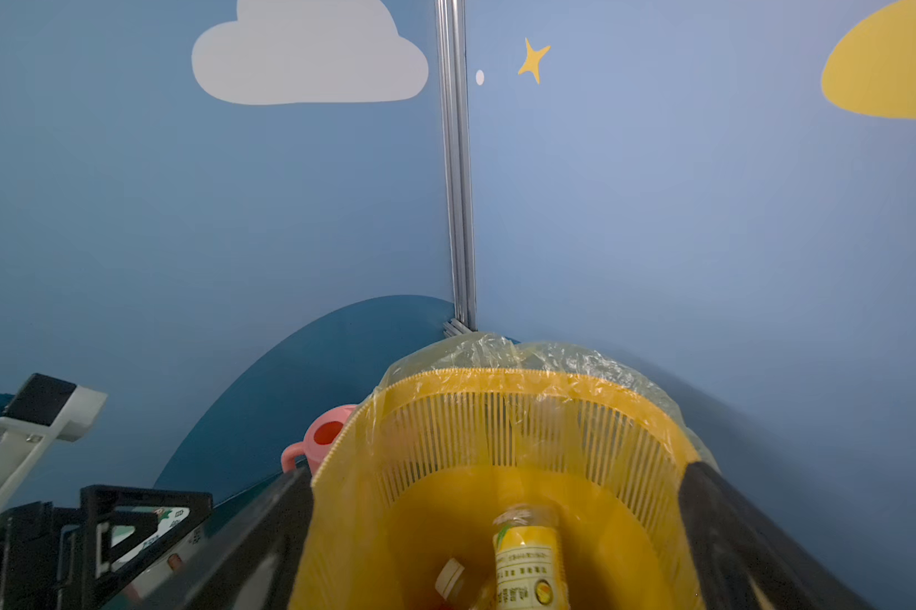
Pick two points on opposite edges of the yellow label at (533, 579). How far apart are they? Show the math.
Physical size ~ 5.5 cm
Endpoints: (496, 579), (564, 579)
Apparent size = 564 - 496 = 68 px
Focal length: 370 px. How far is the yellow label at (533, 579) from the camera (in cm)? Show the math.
Depth = focal length * physical size / apparent size = 370 * 5.5 / 68 = 29.9 cm
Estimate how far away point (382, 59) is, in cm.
54.1
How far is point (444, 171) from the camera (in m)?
0.650
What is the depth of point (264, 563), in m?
0.080
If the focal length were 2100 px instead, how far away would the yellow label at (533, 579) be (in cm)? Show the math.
Depth = focal length * physical size / apparent size = 2100 * 5.5 / 68 = 169.9 cm
